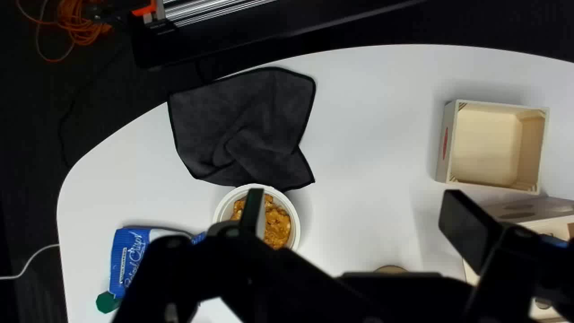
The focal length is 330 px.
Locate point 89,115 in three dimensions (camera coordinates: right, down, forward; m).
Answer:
(-0.881, -0.206, 1.451)

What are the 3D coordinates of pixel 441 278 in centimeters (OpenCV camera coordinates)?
(4.4, 3.4, 9.6)

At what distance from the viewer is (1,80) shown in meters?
1.517

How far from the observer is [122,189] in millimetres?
664

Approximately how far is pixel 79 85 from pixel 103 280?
1121 millimetres

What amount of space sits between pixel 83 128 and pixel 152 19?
1178 millimetres

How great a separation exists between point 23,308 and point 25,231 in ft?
1.170

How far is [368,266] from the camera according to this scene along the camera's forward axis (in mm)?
592

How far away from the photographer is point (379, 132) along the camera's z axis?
586 mm

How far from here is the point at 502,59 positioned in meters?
0.553

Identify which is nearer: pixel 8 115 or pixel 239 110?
pixel 239 110

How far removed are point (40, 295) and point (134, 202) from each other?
4.254 ft

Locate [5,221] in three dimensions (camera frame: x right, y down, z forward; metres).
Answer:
(-1.314, 0.271, 1.524)

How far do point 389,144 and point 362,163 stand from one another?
0.188 ft

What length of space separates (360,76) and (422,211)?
26.2cm

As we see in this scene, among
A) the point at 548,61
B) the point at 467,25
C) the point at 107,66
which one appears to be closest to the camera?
the point at 548,61

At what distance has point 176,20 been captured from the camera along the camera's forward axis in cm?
52.3

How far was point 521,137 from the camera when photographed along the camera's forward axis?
54.5 cm

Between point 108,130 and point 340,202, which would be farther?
point 108,130

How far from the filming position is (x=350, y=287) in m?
0.081

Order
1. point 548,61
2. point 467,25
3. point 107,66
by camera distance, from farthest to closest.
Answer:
1. point 107,66
2. point 467,25
3. point 548,61

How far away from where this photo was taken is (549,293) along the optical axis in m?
0.113

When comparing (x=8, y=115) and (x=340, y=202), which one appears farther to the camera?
(x=8, y=115)
